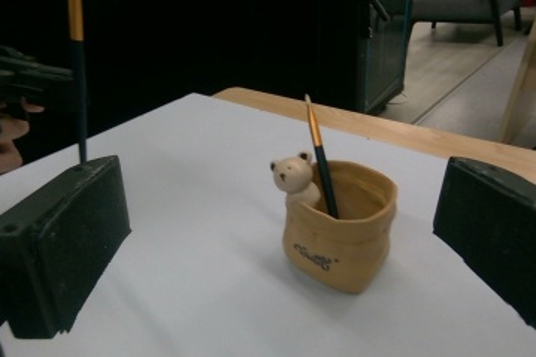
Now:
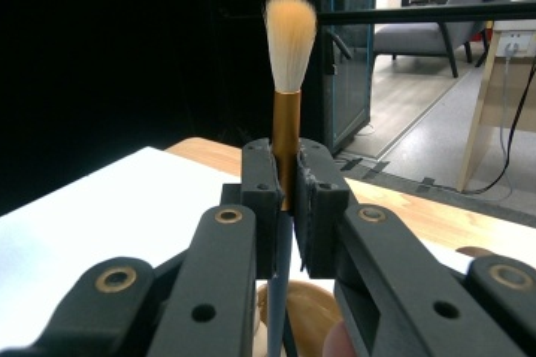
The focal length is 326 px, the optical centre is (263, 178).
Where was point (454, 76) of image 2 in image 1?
[499, 45]
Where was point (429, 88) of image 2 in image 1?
[469, 57]
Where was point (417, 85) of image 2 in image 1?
[456, 54]
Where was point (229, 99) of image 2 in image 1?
[262, 63]
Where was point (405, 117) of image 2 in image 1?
[441, 86]
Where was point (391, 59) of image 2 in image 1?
[431, 27]
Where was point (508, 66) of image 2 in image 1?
out of view
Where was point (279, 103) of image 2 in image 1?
moved
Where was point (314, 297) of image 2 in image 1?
[353, 174]
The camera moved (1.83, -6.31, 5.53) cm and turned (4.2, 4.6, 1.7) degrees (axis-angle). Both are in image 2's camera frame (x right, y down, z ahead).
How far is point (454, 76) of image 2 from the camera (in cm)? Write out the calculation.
In image 1: (499, 45)
Lens distortion: small
Without the rotation = (499, 45) rotated by (-4.2, -4.6, -1.7) degrees = (452, 72)
Disparity in y = 72 − 76 = -4 px, too small to triangulate
Estimated depth ≈ 288.0 cm
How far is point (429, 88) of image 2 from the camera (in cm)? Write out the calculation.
In image 1: (469, 57)
Lens distortion: small
Without the rotation = (469, 57) rotated by (-4.2, -4.6, -1.7) degrees = (427, 83)
Disparity in y = 83 − 88 = -5 px, too small to triangulate
Estimated depth ≈ 269.7 cm
